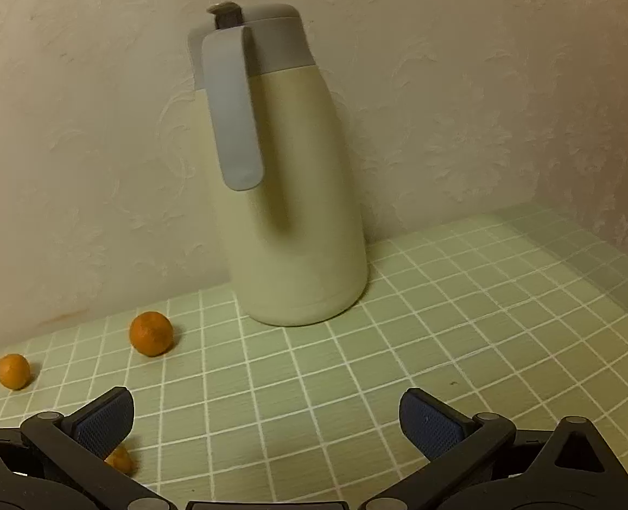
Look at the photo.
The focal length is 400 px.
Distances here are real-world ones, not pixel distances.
Between the spot at (374,157) and the spot at (44,0), the distance is forty-one centimetres.
The distance between the lens and the spot at (44,0) is twenty-nine centimetres.
The actual distance between the spot at (448,256) and the spot at (599,214) is close to forty-one centimetres.
Straight-line distance, the spot at (338,16) to the spot at (166,449): forty-four centimetres.
The difference in camera distance, the spot at (374,157) minus the spot at (338,16), is seven centimetres.
In camera coordinates, the spot at (38,25) has a depth of thirty centimetres.
